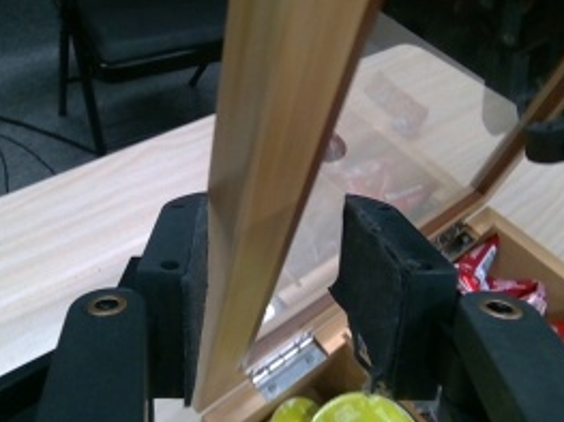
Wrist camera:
### Give the 3D distance separating the point at (x=73, y=86) and the point at (x=52, y=13). Round it. Don't use digits.
Forty-six centimetres

### Compute the depth of the point at (x=125, y=24) in camera coordinates. Round it. Don't use digits.
Ninety-one centimetres

### Length of the straight line joining the point at (x=479, y=273) and the point at (x=157, y=300)? Round it. Don't use digits.
Twenty-five centimetres

### Range to the point at (x=183, y=187)? Round it. Don't use digits.
Thirty-eight centimetres

### Which is further into the scene, the point at (x=479, y=273) or the point at (x=73, y=86)?
The point at (x=73, y=86)

